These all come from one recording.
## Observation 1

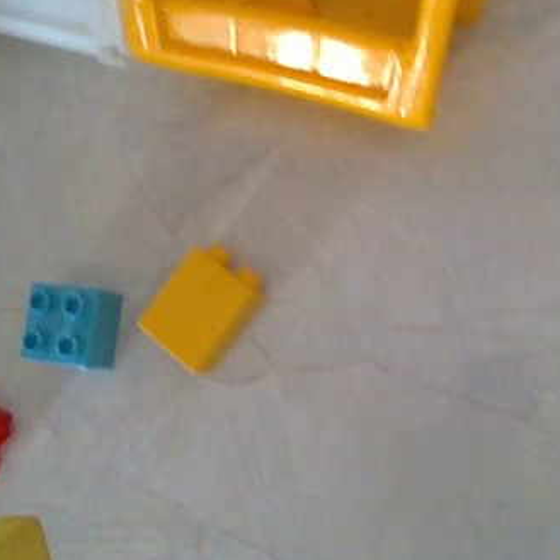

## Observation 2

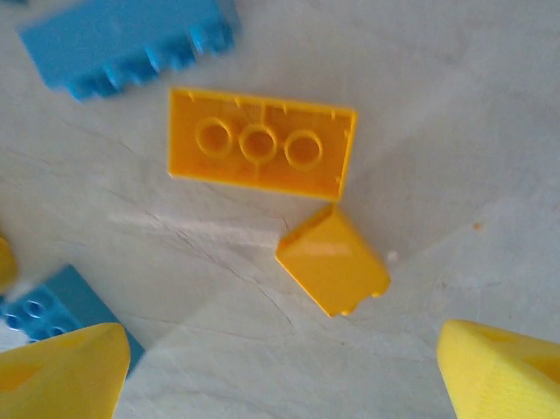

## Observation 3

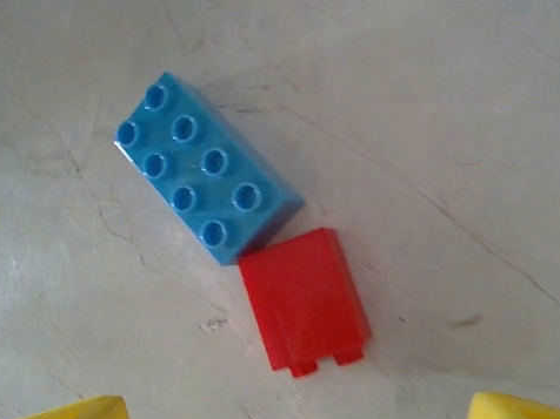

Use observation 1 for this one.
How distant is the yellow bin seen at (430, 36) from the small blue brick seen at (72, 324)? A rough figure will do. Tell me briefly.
About 168 mm apart.
